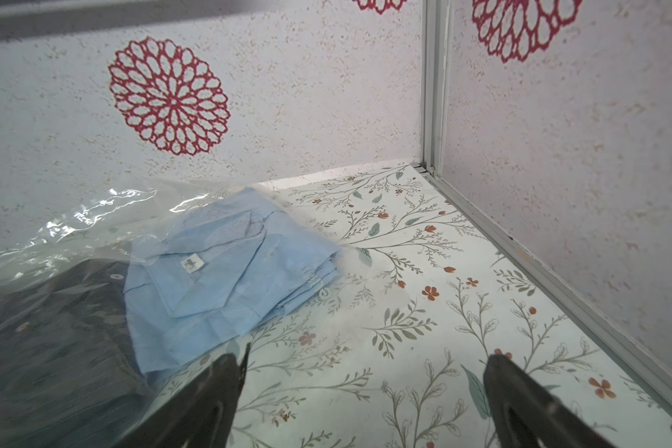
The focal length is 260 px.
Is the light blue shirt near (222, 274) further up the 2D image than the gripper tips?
yes

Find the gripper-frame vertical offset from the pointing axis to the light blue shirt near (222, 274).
down 90 mm

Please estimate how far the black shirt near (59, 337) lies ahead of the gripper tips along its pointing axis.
102 mm

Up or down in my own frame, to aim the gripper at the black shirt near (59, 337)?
down

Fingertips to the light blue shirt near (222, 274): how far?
255 mm

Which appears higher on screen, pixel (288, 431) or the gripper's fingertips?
the gripper's fingertips

